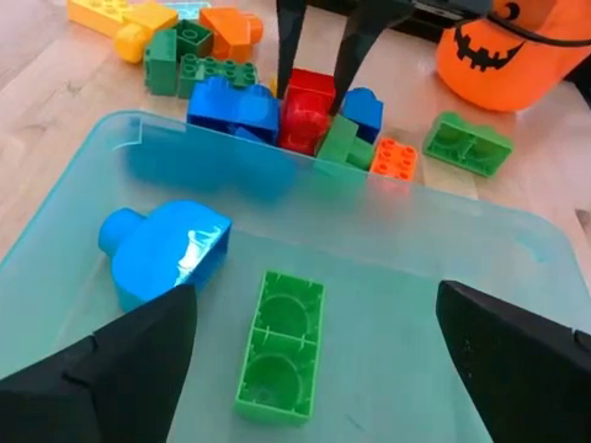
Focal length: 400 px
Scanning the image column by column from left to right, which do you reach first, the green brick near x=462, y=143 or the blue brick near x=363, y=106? the blue brick
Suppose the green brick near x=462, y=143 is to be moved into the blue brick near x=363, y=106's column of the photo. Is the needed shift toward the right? no
